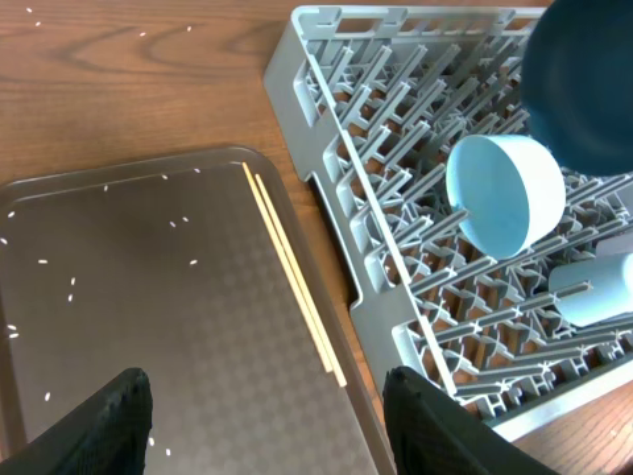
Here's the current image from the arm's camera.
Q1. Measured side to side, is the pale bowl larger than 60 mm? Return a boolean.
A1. true

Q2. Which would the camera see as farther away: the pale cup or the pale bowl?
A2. the pale cup

